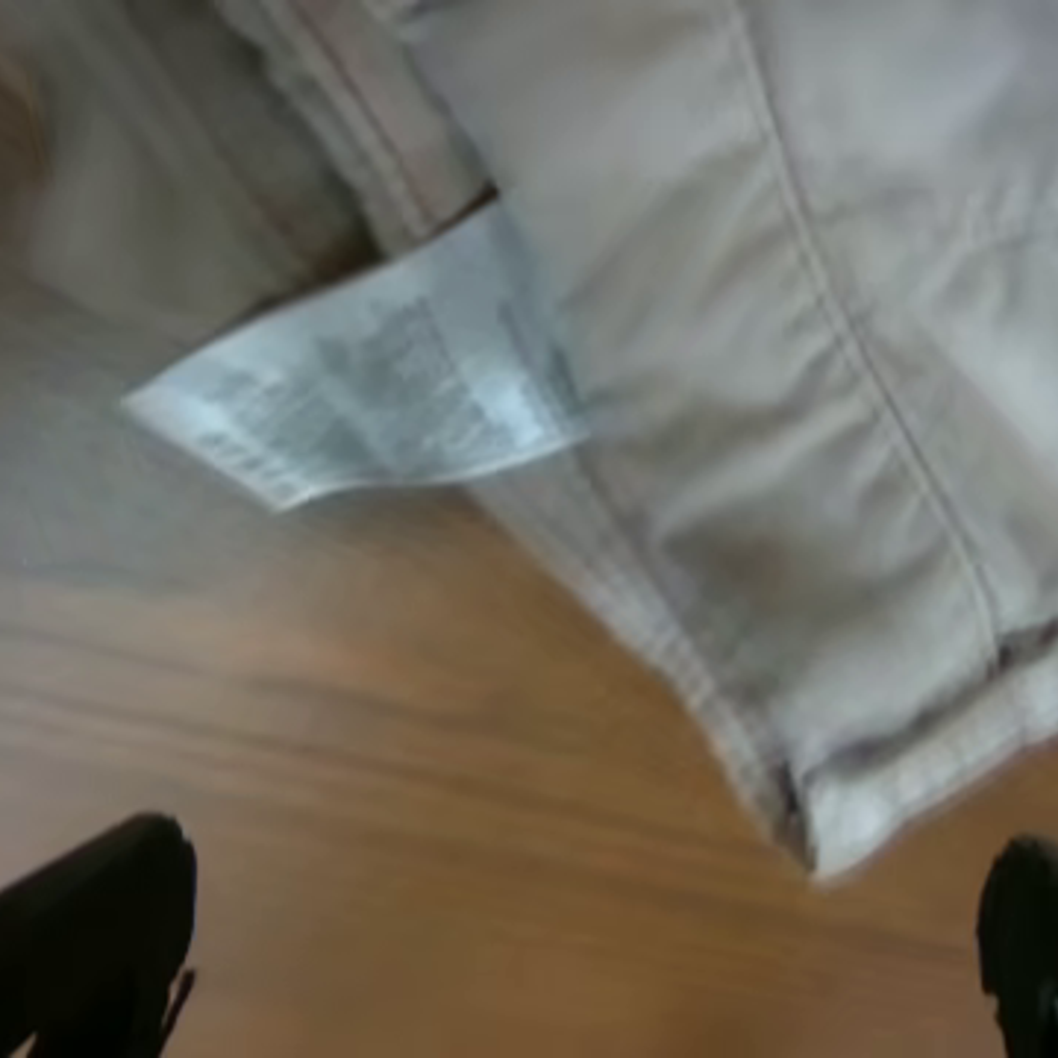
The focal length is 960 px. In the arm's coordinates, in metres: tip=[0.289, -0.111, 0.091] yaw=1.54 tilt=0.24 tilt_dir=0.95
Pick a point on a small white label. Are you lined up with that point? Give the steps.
Small white label: pixel (392, 383)
Going straight down, the gripper lands at: (486, 434)
Offset right in the picture: about -0.016 m
Offset up in the picture: about 0.012 m
Picture right, in the arm's axes = (cos(yaw), sin(yaw)) = (cos(1.54), sin(1.54)) = (0.031, 1.000)
Picture up, in the arm's axes = (-sin(yaw), cos(yaw)) = (-1.000, 0.031)
Move = offset right * picture right + offset up * picture up = -0.016 * (0.031, 1.000) + 0.012 * (-1.000, 0.031) = (-0.012, -0.016) m
Goal = tip + move = (0.289, -0.111) + (-0.012, -0.016) = (0.277, -0.127) m
Distance to move = sqrt((-0.012)^2 + (-0.016)^2) = 0.02000 m
Lined up (within 0.02 m)? 0.02000 >= 0.02, so no
